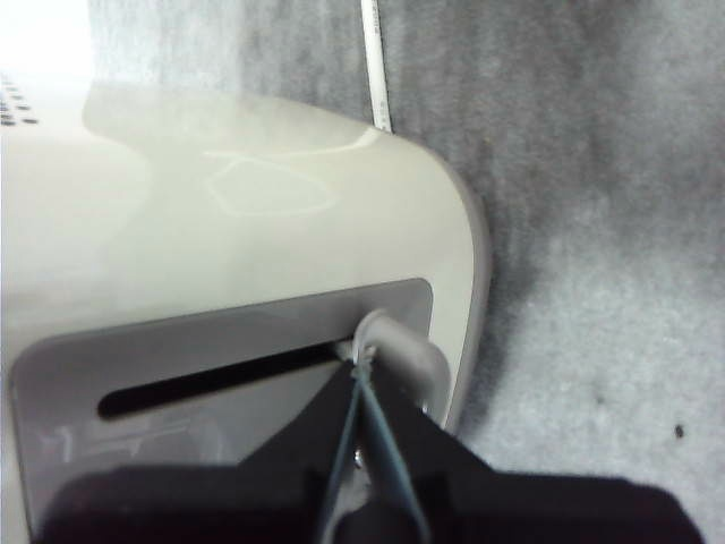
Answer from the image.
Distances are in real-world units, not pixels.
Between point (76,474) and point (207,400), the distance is 2.8 centimeters.
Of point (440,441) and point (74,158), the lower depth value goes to point (440,441).
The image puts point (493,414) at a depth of 18.5 centimeters.
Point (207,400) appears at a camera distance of 11.8 centimeters.
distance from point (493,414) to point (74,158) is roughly 15.2 centimeters
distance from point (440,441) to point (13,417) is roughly 7.7 centimeters
